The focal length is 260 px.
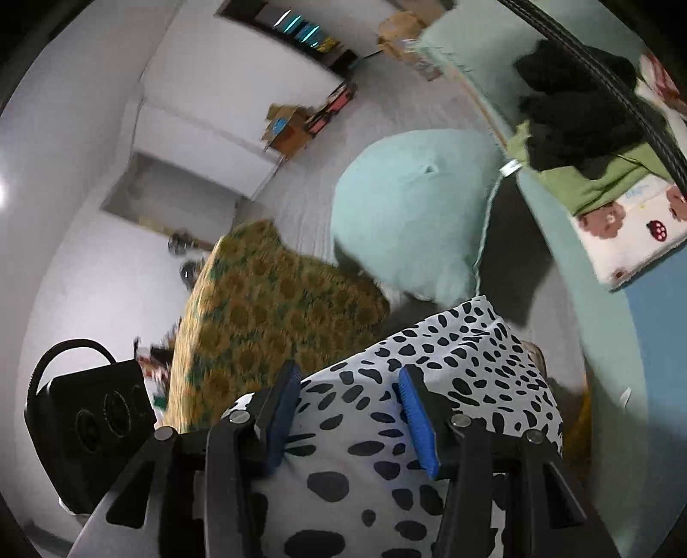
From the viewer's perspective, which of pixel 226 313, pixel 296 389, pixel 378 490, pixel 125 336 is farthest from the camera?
pixel 125 336

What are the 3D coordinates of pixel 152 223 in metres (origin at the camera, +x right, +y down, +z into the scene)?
(-2.722, -1.063, 2.893)

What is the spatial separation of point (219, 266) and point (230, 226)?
3.659 m

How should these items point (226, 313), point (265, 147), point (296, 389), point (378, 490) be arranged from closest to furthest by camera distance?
point (378, 490) < point (296, 389) < point (226, 313) < point (265, 147)

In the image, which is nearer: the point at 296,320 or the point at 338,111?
the point at 296,320

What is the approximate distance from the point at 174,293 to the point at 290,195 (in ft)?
6.201

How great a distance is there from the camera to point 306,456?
0.082m

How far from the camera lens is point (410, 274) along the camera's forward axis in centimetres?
65.6

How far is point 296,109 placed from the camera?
268.0cm

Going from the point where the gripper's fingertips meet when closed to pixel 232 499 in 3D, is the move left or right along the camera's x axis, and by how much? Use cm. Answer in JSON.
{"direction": "left", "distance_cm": 2.7}

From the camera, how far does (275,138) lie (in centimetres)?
280.6

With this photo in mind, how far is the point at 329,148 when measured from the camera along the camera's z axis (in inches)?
84.15

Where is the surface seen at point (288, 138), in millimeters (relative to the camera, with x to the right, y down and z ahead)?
(-705, -1997, 2807)

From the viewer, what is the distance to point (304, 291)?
71.9 cm

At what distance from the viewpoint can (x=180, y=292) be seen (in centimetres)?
286.6

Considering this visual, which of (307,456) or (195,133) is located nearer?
(307,456)

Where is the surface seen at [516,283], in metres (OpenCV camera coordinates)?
(0.483, -0.041, 0.625)

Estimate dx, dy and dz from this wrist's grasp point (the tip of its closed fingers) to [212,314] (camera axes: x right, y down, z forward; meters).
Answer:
(-0.299, 0.000, 0.413)

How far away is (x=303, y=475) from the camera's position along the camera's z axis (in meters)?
0.074

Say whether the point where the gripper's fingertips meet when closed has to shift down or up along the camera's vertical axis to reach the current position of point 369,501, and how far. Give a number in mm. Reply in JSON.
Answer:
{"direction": "down", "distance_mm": 33}

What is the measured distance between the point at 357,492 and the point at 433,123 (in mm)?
1522

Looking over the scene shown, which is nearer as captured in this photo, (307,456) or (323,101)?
(307,456)

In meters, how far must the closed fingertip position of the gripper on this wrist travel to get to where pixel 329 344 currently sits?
0.594

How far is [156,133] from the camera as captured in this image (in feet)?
8.262

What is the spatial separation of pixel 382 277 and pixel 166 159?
4160 millimetres

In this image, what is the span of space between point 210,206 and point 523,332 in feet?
14.188

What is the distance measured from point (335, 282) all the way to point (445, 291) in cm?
33.0
